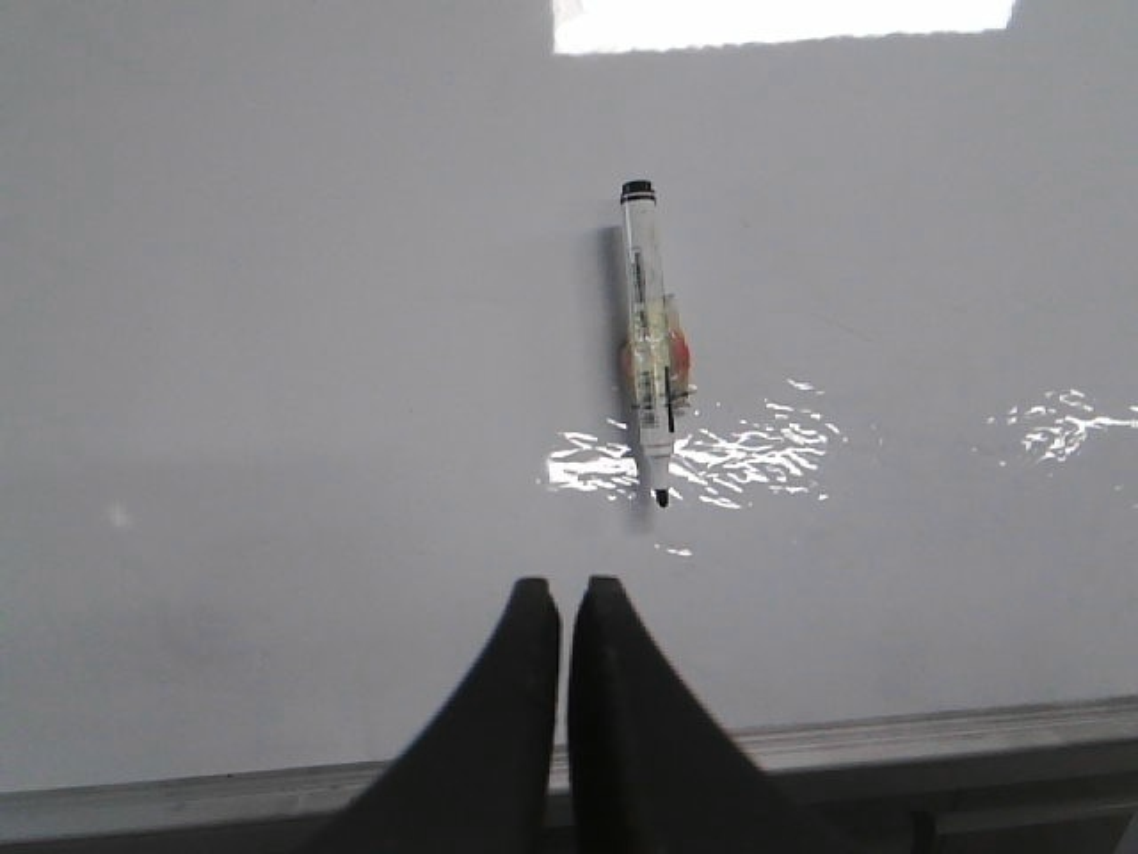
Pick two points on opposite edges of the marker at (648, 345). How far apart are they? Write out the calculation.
Actual size ≈ 13.2 cm
Endpoints: (639, 180), (658, 503)
Size in pixels = √((658 - 639)² + (503 - 180)²) = 324 px
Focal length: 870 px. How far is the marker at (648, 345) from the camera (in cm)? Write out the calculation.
Depth = focal length · actual size / size in pixels = 870 · 13.2 / 324 = 35.4 cm
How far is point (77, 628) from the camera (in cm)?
34.6
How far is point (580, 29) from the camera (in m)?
0.39
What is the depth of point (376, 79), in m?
0.38
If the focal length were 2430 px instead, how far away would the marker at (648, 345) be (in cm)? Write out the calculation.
Depth = focal length · actual size / size in pixels = 2430 · 13.2 / 324 = 99.0 cm
